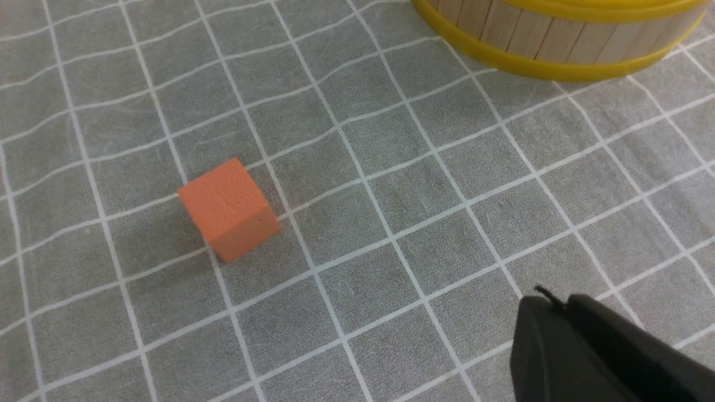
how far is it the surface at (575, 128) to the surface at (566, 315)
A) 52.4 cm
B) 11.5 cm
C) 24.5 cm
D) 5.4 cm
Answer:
C
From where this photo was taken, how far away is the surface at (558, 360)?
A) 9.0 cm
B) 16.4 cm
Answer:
A
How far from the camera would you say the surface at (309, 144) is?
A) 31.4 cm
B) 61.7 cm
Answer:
A
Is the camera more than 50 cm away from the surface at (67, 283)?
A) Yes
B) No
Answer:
B
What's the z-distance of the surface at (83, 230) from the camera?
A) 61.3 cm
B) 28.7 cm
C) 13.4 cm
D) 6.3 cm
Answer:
B
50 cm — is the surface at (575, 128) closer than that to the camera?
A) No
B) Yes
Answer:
B
